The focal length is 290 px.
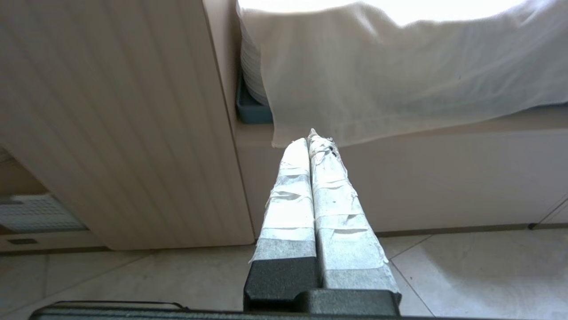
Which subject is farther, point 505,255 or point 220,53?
point 505,255

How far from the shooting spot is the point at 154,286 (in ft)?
2.541

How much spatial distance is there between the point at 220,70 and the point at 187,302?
2.029 ft

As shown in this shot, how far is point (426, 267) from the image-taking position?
0.776 m

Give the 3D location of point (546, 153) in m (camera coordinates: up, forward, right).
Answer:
(0.021, 0.593, 0.547)

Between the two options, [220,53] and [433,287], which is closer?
[220,53]

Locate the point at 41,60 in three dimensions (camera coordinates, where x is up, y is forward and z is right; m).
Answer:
(0.142, 0.387, -0.337)

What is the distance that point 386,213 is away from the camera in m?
0.736

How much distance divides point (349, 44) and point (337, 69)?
0.142ft

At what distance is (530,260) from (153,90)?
1028 millimetres

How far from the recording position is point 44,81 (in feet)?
1.354

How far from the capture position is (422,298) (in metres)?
0.725

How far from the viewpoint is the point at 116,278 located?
0.795 meters

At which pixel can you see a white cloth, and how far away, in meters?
(400, 71), 0.503 meters

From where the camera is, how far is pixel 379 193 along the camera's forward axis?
2.203 feet

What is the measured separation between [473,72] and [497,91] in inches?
3.12

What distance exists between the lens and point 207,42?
0.381m

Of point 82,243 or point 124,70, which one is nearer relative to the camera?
point 124,70
